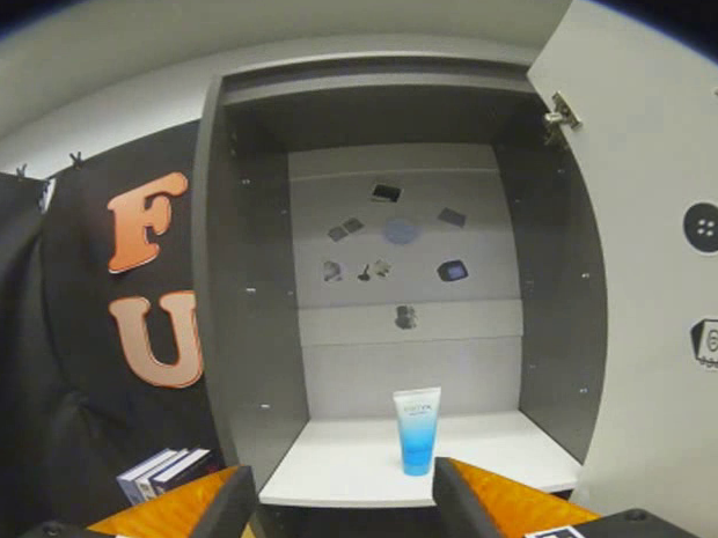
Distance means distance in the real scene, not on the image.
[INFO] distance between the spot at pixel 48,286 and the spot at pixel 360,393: 1084 millimeters
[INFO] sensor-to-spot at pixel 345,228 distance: 690 millimeters
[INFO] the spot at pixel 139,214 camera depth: 964 millimeters
